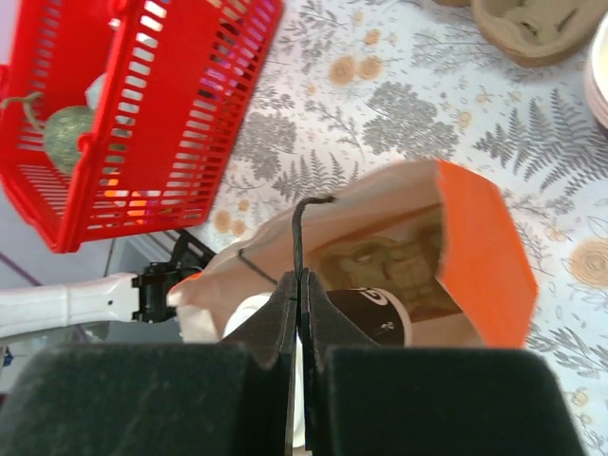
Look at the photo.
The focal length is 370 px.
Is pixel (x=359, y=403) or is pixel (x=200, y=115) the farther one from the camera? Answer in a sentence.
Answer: I think pixel (x=200, y=115).
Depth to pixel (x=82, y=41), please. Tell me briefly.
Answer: Looks like 60.4 cm.
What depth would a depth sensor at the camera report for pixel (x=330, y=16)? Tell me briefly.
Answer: Depth: 51.0 cm.
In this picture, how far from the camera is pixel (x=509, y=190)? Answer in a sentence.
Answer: I'd say 38.5 cm.
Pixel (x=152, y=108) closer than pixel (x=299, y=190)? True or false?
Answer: true
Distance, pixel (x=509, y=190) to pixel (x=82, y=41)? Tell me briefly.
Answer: About 67.4 cm, straight-line.
